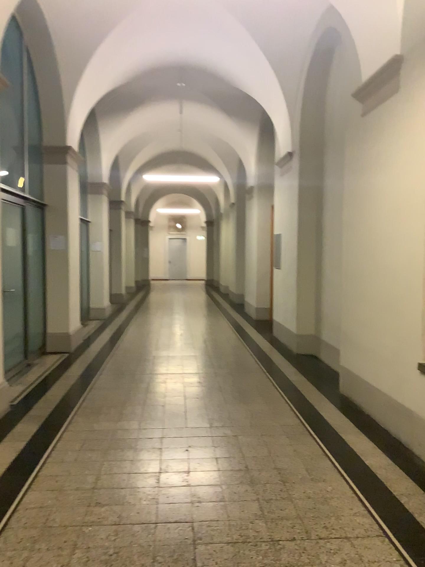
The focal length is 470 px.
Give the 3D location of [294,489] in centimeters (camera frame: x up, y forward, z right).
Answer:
(-132, 294, 52)

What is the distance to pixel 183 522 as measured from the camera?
8.44 ft

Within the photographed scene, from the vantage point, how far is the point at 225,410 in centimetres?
442

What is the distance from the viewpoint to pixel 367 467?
325cm

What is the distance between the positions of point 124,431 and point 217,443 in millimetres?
790

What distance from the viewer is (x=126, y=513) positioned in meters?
2.66

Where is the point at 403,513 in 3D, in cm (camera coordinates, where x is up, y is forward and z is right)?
(-135, 268, 109)

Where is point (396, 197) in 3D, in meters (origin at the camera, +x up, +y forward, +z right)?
(0.65, 3.80, 1.49)

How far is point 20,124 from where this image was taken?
15.2 ft

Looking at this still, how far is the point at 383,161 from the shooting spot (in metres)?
4.07

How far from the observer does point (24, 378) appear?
15.1 ft

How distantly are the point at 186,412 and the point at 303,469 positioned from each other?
4.69 ft

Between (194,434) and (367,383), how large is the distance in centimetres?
174

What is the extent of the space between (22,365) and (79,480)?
227cm

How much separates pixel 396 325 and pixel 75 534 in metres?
2.73

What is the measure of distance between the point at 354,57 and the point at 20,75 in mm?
3257

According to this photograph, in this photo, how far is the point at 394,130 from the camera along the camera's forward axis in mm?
3859

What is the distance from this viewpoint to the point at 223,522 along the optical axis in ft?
8.46
